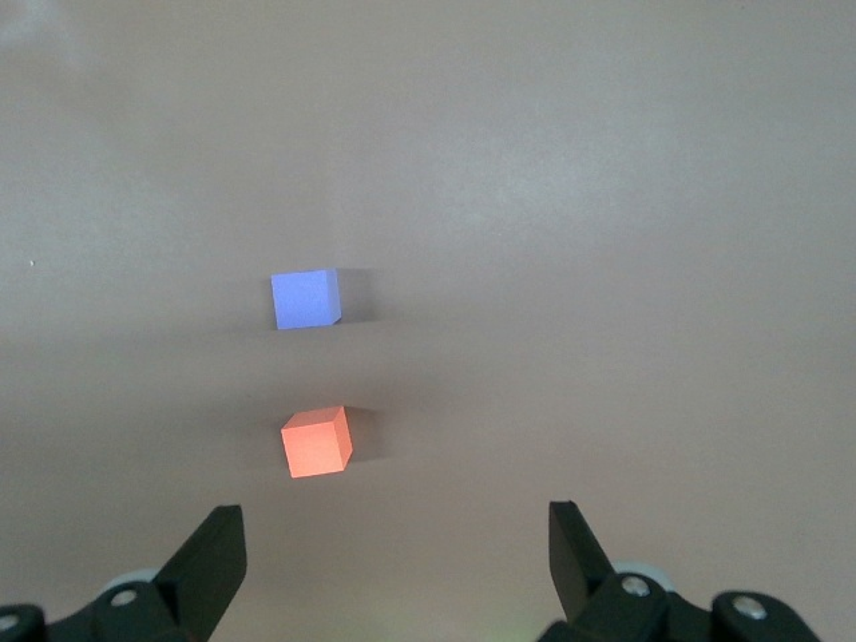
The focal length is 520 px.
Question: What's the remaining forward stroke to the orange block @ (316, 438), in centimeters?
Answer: 41.7

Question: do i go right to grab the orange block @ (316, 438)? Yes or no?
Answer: no

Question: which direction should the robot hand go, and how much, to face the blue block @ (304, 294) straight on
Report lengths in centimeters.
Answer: 12.3 to the left / 4.4 up

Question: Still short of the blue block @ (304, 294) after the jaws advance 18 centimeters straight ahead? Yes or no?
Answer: yes

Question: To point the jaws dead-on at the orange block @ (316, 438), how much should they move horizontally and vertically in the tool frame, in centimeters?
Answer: 11.7 to the left / 12.1 down

